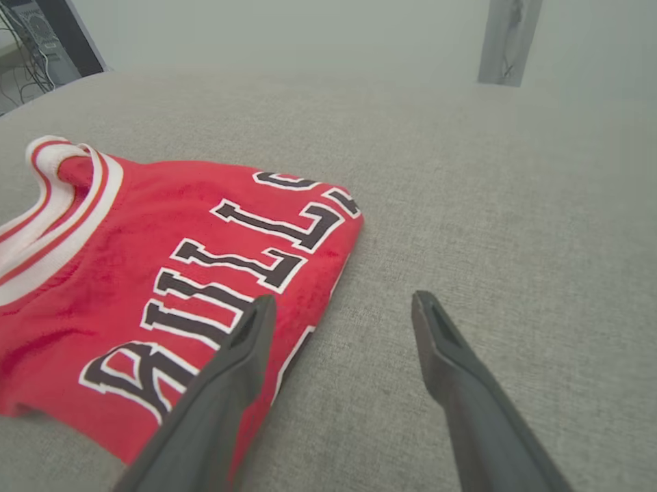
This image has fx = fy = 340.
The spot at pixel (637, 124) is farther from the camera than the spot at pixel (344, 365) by 99 mm.
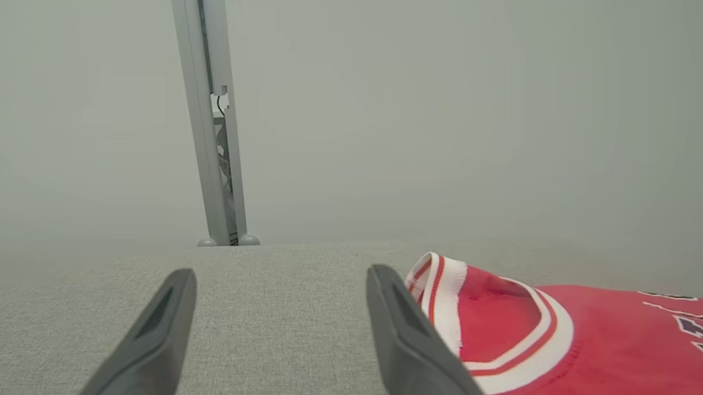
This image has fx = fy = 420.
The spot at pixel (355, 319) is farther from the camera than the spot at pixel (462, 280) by 51 mm.
